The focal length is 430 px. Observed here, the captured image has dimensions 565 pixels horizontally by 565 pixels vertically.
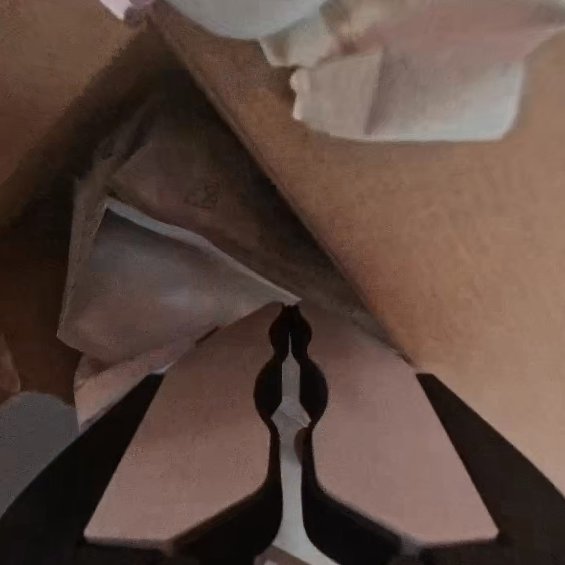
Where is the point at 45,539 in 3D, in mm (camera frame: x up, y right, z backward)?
(-38, -35, -60)

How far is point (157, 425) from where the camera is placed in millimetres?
80

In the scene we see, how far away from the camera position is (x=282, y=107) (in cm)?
6.9

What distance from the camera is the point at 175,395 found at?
0.089 metres

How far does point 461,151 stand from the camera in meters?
0.064

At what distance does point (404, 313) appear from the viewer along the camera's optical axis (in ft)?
0.293

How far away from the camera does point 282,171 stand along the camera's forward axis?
77mm

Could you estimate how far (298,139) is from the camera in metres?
0.072

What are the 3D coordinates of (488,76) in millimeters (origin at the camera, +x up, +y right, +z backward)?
(23, 24, -53)

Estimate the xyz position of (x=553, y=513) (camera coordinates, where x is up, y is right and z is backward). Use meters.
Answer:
(-0.036, 0.042, -0.062)

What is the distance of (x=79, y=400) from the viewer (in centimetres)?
13.0

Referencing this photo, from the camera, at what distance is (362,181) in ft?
0.239
